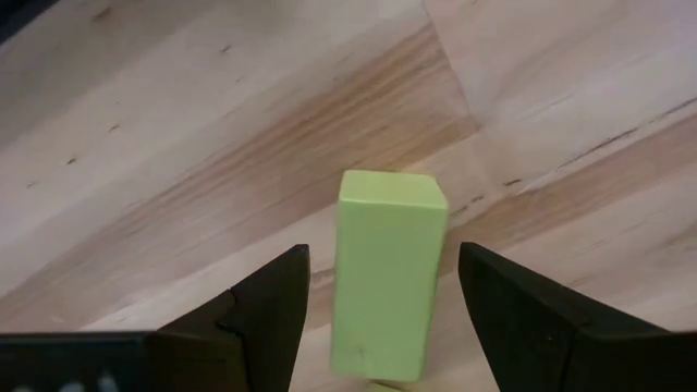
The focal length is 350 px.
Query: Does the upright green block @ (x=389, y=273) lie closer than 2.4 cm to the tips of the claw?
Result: yes
